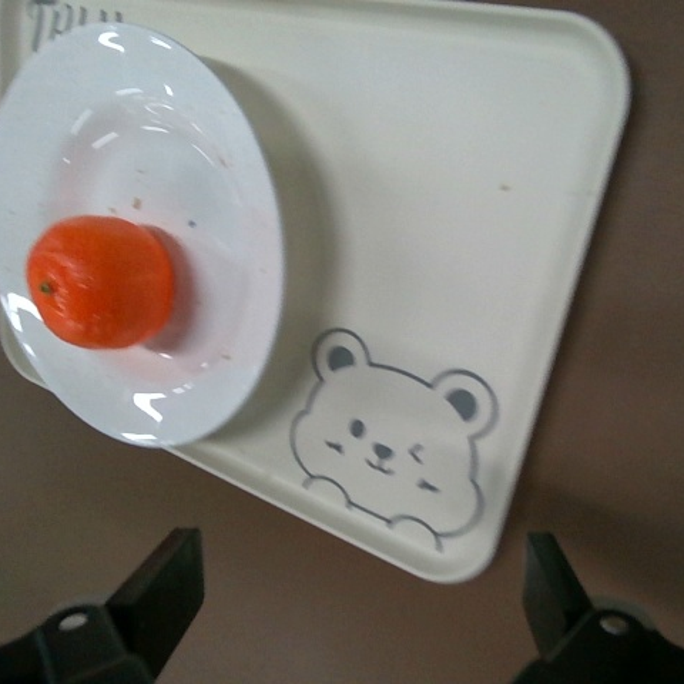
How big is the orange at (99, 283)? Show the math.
True size: about 7.0 cm
Edge pixels: (99, 217), (99, 348)
Size in pixels = 348 - 217 = 131 px
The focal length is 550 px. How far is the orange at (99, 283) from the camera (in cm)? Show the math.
Depth = focal length * true size / size in pixels = 550 * 7.0 / 131 = 29.4 cm
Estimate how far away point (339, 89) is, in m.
0.264
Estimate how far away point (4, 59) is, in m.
0.355
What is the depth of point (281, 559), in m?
0.339
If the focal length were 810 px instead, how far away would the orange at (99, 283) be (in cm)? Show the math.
Depth = focal length * true size / size in pixels = 810 * 7.0 / 131 = 43.3 cm
